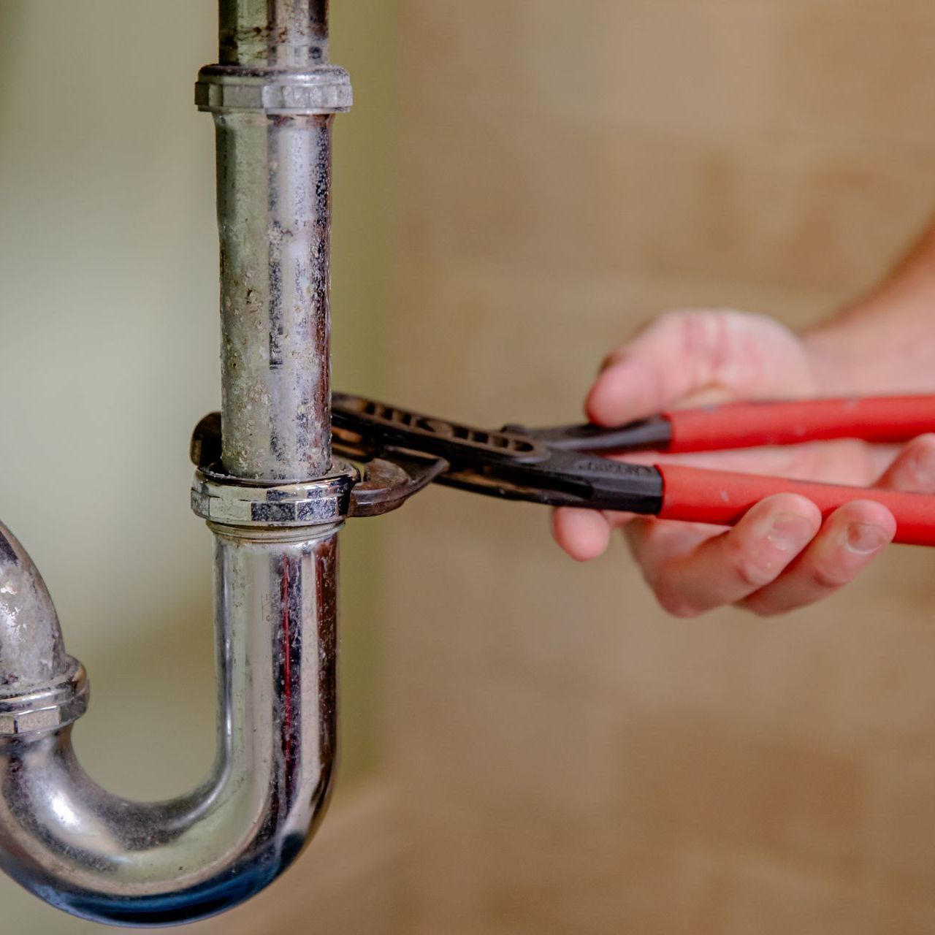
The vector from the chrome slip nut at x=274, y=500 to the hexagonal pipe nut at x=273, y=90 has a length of 0.11 meters.
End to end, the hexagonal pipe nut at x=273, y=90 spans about 0.04 meters.
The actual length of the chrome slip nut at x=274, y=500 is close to 0.04 meters.
